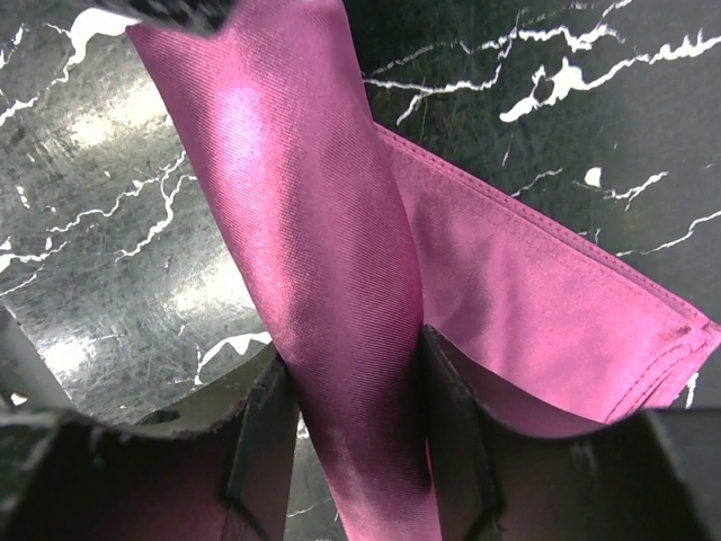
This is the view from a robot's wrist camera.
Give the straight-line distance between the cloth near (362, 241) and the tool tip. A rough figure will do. About 5 centimetres from the cloth near (362, 241).
